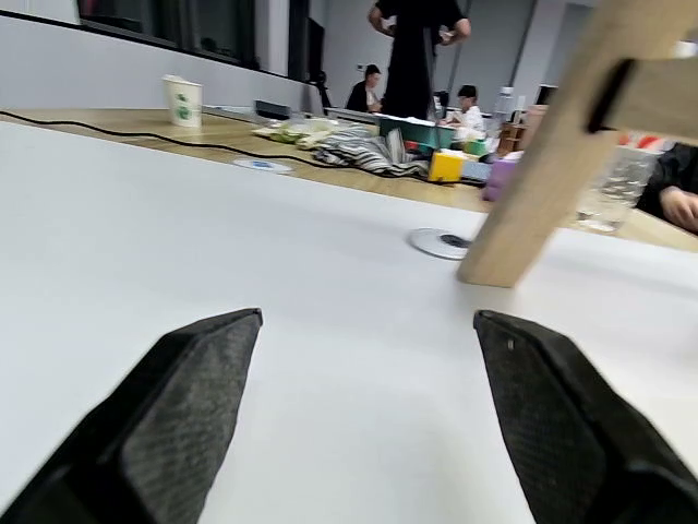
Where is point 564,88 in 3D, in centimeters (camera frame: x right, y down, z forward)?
(9.0, -8.8, 14.6)

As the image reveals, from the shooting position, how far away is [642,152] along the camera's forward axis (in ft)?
1.364

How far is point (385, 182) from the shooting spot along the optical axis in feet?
1.702

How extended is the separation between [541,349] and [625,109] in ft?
0.416

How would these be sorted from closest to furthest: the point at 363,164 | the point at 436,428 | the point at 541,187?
1. the point at 436,428
2. the point at 541,187
3. the point at 363,164

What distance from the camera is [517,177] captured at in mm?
173

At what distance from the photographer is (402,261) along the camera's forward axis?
229mm

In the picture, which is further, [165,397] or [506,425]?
[506,425]

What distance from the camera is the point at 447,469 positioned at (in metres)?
0.101

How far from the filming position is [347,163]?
1.934ft

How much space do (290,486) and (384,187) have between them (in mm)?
455

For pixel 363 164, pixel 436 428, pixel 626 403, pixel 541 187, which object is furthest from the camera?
pixel 363 164

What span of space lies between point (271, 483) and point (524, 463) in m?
0.063

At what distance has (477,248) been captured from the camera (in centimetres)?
20.2

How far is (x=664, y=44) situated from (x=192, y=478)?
8.41 inches

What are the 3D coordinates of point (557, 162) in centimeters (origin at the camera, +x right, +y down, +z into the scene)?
(9.7, -6.1, 16.2)

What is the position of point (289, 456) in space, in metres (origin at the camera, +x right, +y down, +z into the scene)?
(-0.020, 0.049, 0.096)

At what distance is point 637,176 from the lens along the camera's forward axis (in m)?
0.430

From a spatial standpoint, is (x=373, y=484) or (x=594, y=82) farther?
(x=594, y=82)

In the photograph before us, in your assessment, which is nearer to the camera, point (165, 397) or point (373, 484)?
point (165, 397)

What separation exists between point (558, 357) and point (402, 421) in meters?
0.064

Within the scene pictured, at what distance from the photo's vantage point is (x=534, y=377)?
2.66 inches

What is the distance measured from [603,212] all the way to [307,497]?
54.6 centimetres
